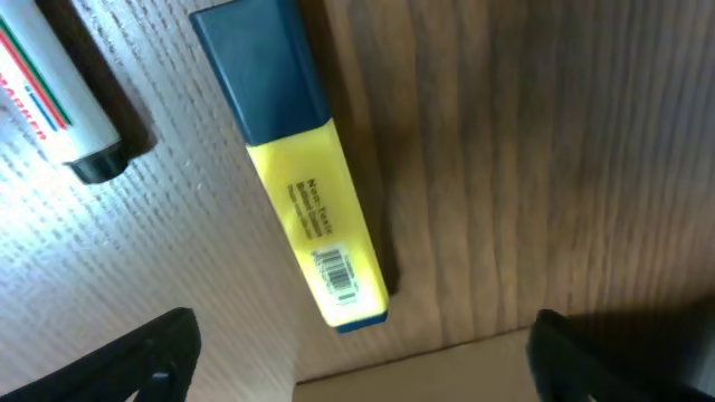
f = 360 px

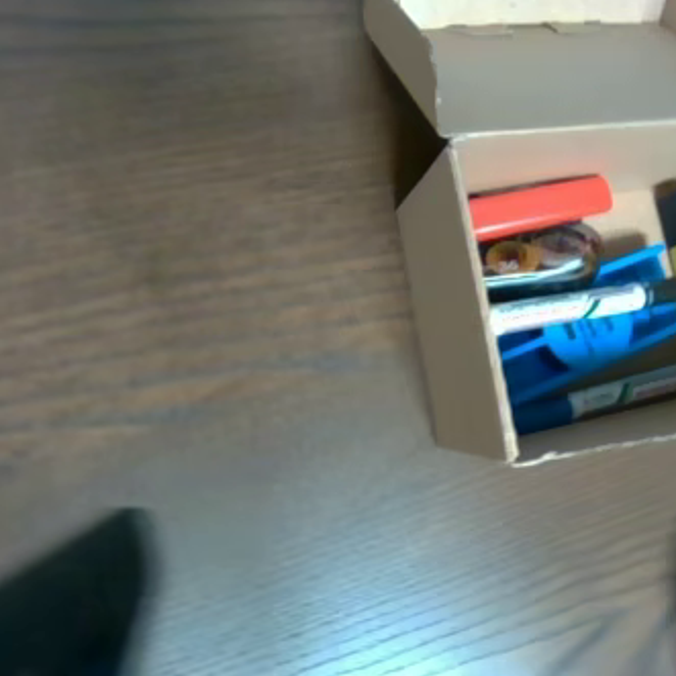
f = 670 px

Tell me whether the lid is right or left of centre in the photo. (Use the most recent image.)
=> right
